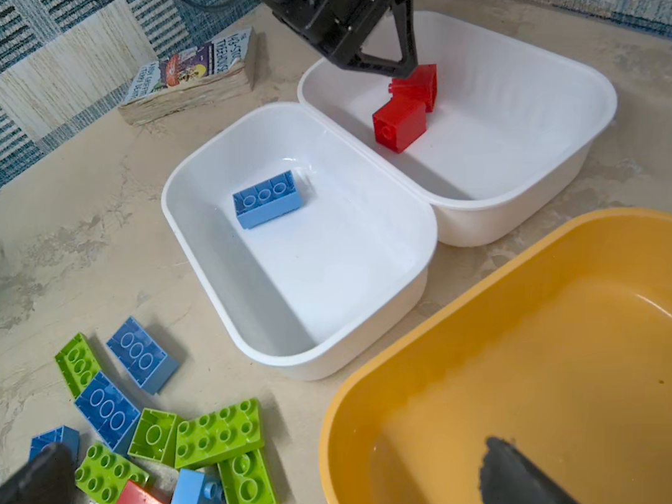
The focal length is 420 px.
[request] Versus the white tub seen at column 310, row 281, is the yellow tub seen at column 666, row 369 further right or further left in the image? Return JSON.
[reply] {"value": "right"}
[request] On screen, must the white tub seen at column 310, row 281 move down or up to reach the yellow tub seen at column 666, row 369? Return JSON.
[reply] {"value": "down"}
[request] Relative to the green brick seen at column 223, row 434, is the gripper on the left side? Return JSON.
[reply] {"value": false}
